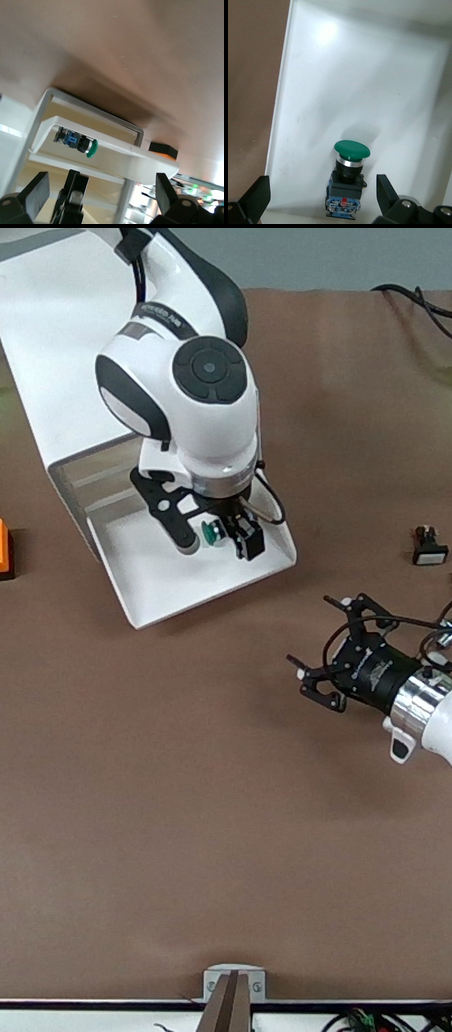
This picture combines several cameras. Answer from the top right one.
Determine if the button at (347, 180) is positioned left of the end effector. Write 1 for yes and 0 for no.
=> 0
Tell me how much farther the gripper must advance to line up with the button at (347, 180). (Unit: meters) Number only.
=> 0.021
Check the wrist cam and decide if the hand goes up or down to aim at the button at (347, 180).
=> down
